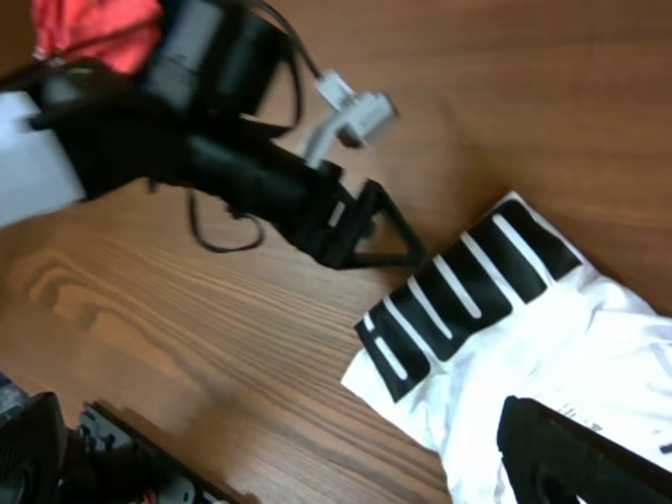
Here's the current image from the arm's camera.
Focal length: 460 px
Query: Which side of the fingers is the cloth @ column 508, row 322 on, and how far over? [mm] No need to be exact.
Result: 169 to the right
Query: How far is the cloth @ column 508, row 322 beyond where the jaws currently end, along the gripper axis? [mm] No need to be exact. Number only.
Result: 228
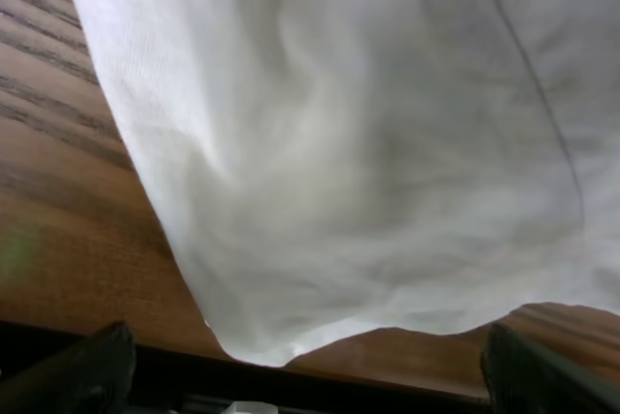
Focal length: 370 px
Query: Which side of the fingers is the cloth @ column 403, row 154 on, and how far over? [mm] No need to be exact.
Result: 26 to the right
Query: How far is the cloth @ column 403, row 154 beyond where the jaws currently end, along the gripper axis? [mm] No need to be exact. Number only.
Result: 26
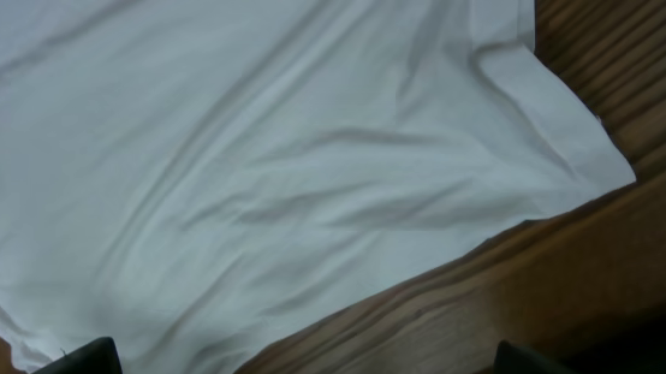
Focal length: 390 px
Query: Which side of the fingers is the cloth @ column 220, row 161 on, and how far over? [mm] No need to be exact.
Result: 78 to the left
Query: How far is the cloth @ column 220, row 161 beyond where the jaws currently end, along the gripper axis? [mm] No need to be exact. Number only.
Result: 233
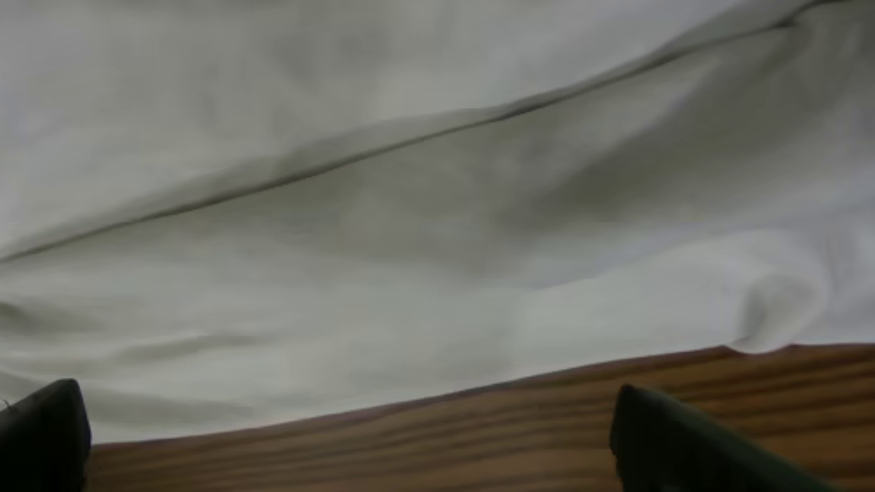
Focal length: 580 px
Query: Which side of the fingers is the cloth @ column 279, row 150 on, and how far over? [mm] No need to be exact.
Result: 25 to the left
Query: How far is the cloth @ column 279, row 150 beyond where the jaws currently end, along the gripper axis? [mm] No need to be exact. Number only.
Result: 88
